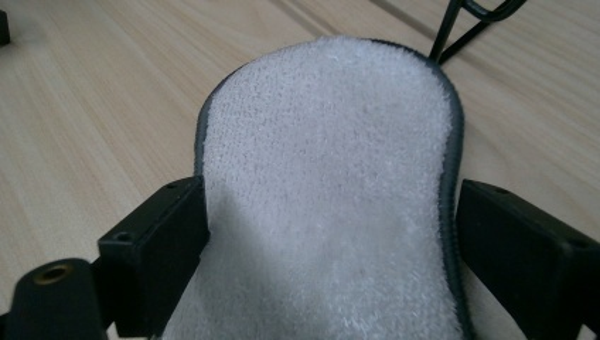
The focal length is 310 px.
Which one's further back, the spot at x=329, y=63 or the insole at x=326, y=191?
the spot at x=329, y=63
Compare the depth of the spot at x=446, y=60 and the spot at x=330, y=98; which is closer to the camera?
the spot at x=330, y=98
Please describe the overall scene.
A pale, fuzzy fabric item with a dark edging lies between two black gripper jaws. Beneath it is a light surface with a wood-grain pattern. Part of a dark, looped object is visible near the upper right corner.
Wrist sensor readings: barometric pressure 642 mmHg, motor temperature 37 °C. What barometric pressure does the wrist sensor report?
642 mmHg.
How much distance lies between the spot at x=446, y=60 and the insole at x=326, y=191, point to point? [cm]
8.8 centimetres
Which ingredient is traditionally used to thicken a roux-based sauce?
Flour, cooked with fat.
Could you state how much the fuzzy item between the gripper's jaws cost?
I cannot tell its price from the photo.
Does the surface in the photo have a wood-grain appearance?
Yes, the surface has a light wood-grain appearance.
